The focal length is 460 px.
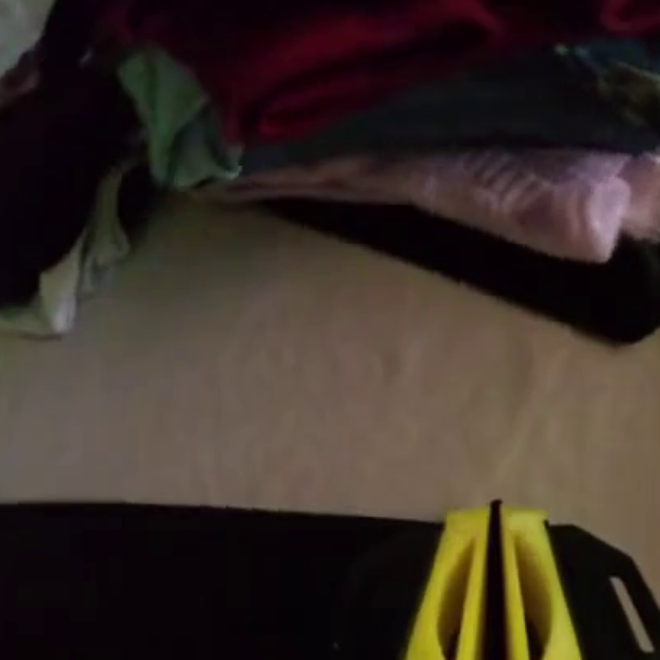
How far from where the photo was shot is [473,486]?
0.220m

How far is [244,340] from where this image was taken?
33.1 cm

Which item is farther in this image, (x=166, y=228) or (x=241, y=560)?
(x=166, y=228)

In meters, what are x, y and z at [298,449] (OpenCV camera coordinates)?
(-0.020, 0.068, 0.269)

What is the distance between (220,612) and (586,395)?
241mm

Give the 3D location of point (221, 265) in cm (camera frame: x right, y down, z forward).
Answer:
(-8.7, -5.4, 38.6)

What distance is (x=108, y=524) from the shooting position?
11.21 inches

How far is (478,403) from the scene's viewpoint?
0.246 metres

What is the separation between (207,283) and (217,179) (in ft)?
0.316

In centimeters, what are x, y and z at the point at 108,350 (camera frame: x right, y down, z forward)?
(-18.7, 0.4, 38.7)

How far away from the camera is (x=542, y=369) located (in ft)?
0.807

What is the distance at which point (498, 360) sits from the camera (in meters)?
0.258

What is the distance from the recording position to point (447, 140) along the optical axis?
291mm

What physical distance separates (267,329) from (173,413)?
8.6cm

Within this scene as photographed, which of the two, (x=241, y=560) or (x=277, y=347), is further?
(x=277, y=347)

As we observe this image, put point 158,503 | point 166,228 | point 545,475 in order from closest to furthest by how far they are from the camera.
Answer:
1. point 545,475
2. point 158,503
3. point 166,228

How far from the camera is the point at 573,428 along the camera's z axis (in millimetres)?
220

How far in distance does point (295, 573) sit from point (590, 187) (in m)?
0.275

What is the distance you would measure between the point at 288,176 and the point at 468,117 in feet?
0.456

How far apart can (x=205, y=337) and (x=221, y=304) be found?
0.092 ft

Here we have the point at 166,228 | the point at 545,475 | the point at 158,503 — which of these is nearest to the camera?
the point at 545,475

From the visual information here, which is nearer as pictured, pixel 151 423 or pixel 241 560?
pixel 241 560

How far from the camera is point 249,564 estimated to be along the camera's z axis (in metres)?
0.231
